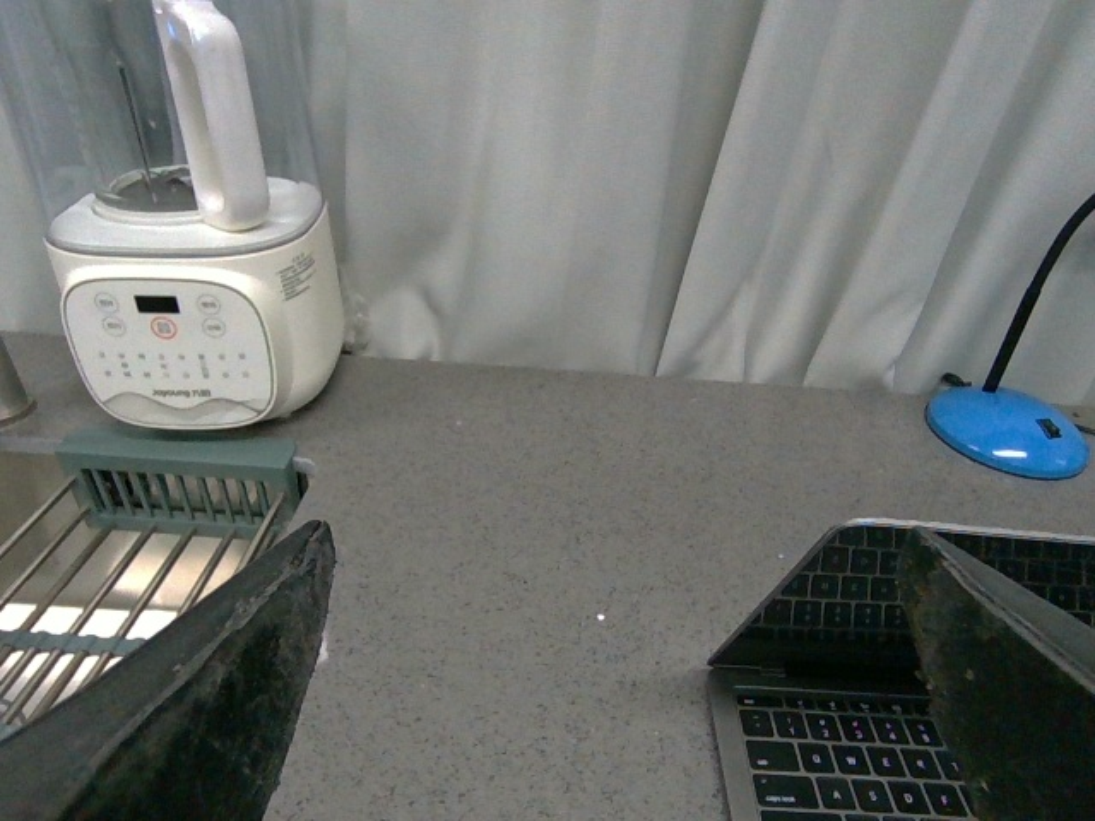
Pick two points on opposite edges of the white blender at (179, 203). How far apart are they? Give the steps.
Real span ≈ 20.8 cm
Opposite edges: (50, 226), (313, 180)
Span in the image = √((313 - 50)² + (226 - 180)²) = 267 px
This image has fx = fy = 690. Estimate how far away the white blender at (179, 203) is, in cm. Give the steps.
Depth = focal length · real span / span in the image = 690 · 20.8 / 267 = 53.8 cm
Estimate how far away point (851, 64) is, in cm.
55.9
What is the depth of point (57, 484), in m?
0.58
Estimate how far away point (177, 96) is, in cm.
46.7
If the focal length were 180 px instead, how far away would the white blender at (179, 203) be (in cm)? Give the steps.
Depth = focal length · real span / span in the image = 180 · 20.8 / 267 = 14.0 cm
